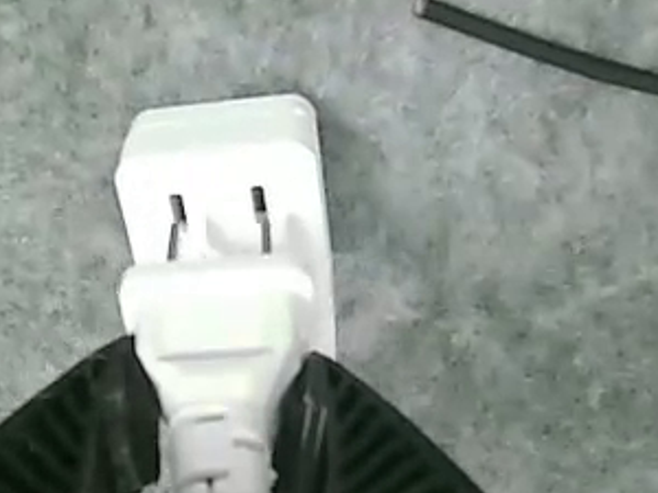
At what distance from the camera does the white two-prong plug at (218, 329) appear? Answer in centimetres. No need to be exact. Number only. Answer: 12
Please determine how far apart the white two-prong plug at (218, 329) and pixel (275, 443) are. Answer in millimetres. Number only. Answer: 16
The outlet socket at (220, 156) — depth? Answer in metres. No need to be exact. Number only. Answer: 0.13
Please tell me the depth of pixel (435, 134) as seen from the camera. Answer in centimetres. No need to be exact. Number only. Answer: 16
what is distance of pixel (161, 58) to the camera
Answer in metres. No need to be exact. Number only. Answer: 0.15
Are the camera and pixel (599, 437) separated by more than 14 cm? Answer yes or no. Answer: Yes.
